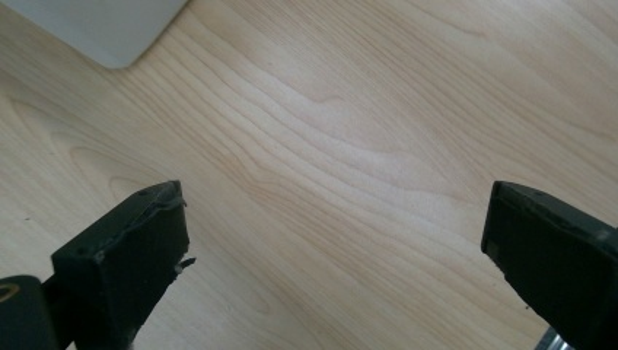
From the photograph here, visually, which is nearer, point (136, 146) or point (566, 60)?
point (136, 146)

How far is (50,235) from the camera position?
18.5cm

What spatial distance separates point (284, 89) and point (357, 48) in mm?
55

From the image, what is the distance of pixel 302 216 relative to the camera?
0.196 m

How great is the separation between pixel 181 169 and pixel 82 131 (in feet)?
0.207

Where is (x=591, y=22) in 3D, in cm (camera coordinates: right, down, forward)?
(19.5, -10.5, 21.8)

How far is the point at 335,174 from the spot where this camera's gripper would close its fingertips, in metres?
0.087

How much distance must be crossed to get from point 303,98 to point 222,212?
8.7 cm

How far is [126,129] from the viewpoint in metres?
0.191

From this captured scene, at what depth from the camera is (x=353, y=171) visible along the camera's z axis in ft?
0.655

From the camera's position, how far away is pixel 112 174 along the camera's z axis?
0.189m

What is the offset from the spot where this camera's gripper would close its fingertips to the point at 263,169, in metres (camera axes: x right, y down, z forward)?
(-0.037, -0.009, 0.083)

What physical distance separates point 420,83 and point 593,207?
14.3 cm

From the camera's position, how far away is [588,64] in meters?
0.216

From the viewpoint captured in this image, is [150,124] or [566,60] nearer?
[150,124]

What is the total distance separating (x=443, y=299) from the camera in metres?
0.199

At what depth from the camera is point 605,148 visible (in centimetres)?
21.3

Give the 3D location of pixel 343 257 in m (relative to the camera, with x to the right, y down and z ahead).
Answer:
(0.022, 0.051, 0.196)

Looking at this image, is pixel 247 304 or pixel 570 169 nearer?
pixel 247 304

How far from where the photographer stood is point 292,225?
19.5 cm

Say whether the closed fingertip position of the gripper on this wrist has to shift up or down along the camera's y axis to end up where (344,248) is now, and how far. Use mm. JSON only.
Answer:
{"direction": "down", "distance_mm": 39}

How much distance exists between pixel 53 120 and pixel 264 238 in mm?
145

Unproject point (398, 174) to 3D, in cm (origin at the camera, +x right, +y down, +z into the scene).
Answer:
(5.7, 0.0, 20.2)

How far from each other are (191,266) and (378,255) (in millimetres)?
114

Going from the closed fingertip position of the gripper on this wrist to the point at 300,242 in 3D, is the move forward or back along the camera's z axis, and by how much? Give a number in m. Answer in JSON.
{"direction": "forward", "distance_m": 0.083}
